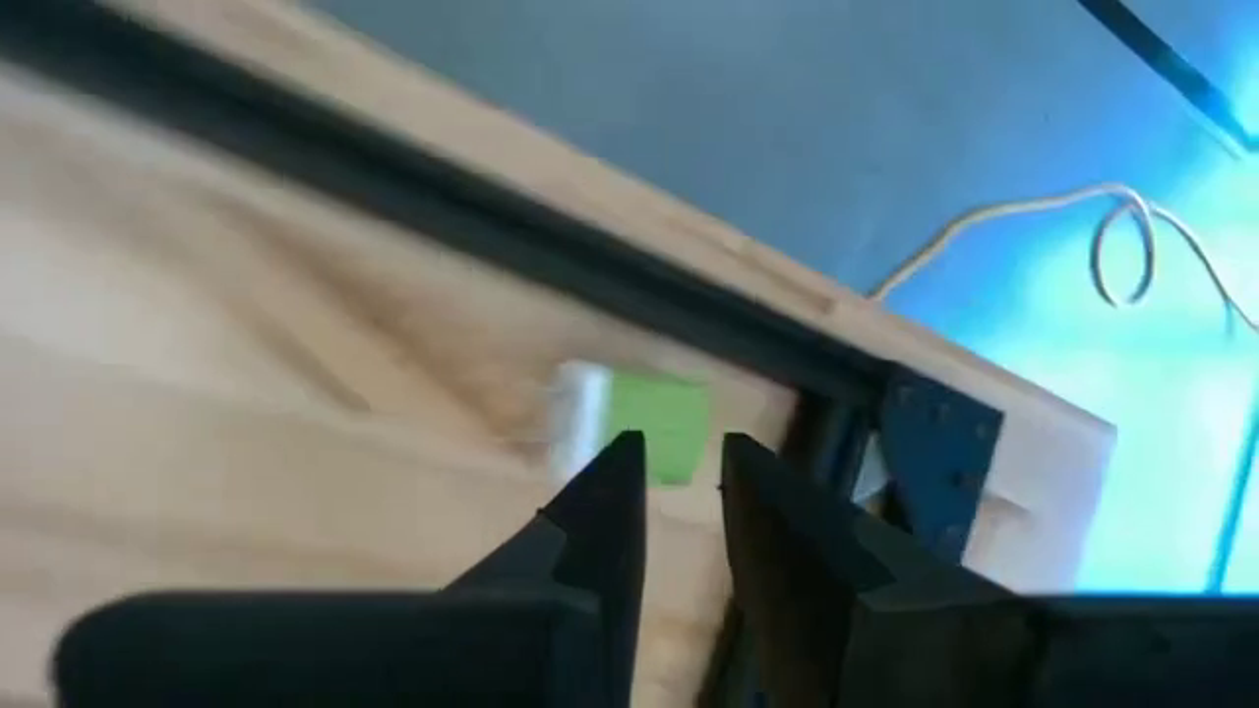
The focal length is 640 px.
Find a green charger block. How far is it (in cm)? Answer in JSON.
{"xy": [610, 400], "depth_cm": 20.3}
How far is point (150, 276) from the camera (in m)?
0.16
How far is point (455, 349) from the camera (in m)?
0.19
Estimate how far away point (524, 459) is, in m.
0.20
